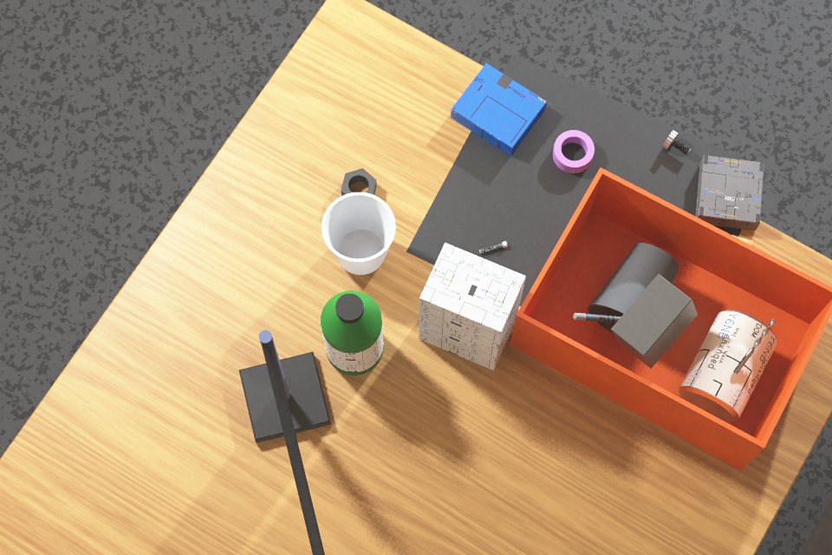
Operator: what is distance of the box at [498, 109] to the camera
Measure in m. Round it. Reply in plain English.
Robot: About 1.9 m.
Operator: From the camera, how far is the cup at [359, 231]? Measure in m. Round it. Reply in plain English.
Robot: It's roughly 1.8 m from the lens.
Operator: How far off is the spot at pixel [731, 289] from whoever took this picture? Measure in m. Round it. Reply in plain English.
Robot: Somewhere near 1.8 m.
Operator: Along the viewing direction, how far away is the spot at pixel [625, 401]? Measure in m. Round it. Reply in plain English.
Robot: Around 1.8 m.
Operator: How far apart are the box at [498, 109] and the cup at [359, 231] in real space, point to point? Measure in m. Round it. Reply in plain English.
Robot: Straight line: 0.2 m.
